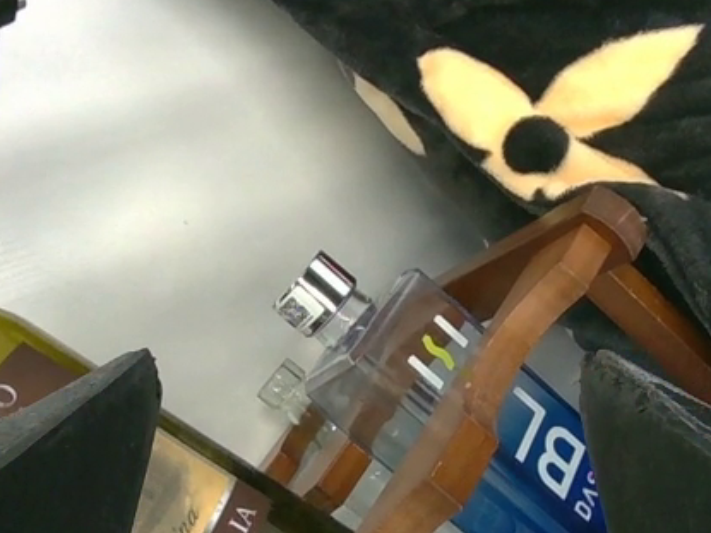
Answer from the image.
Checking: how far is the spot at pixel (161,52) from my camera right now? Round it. 53 cm.
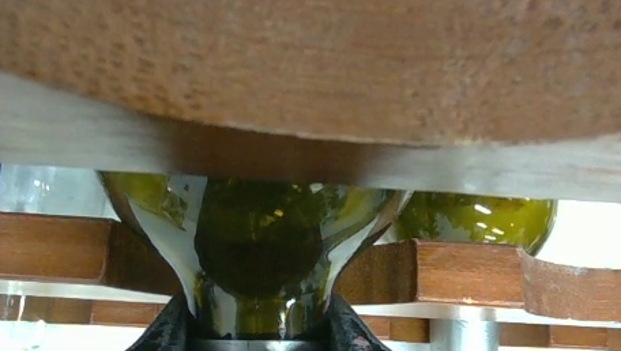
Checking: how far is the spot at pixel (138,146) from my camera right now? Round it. 7 cm.
